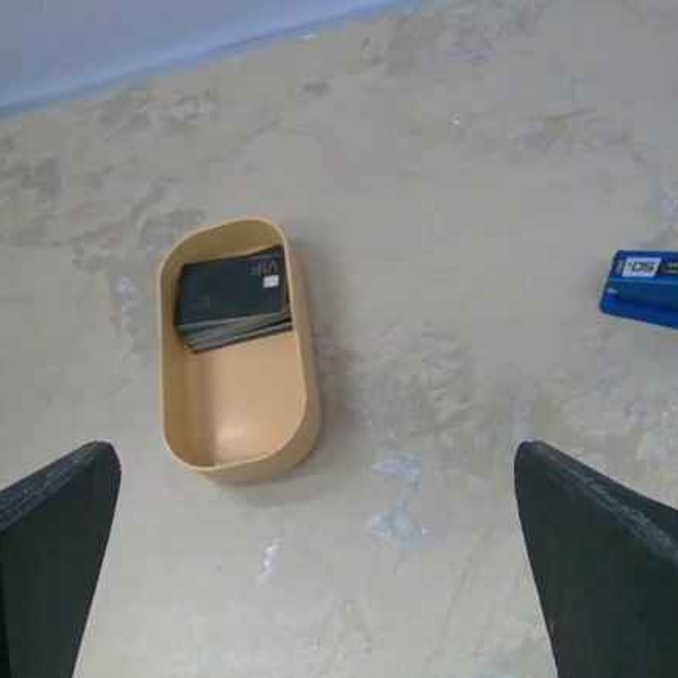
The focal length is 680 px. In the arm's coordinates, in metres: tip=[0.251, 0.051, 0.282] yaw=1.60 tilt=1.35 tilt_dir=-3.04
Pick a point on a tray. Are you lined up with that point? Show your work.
Tray: at (242, 414)
Where the gripper would land if lowered straight down: (466, 609)
Offset right in the image ≈ -0.143 m
Offset up in the image ≈ 0.135 m
Image right, in the arm's axes = (cos(yaw), sin(yaw)) = (cos(1.60), sin(1.60)) = (-0.029, 1.000)
Image up, in the arm's axes = (-sin(yaw), cos(yaw)) = (-1.000, -0.029)
Move = offset right · image right + offset up · image up = -0.143 · (-0.029, 1.000) + 0.135 · (-1.000, -0.029) = (-0.131, -0.147) m
Goal = tip + move = (0.251, 0.051) + (-0.131, -0.147) = (0.120, -0.096) m
Length of the move = √((-0.131)² + (-0.147)²) = 0.197 m
Lined up (within 0.02 m)? 0.197 ≥ 0.02, so no
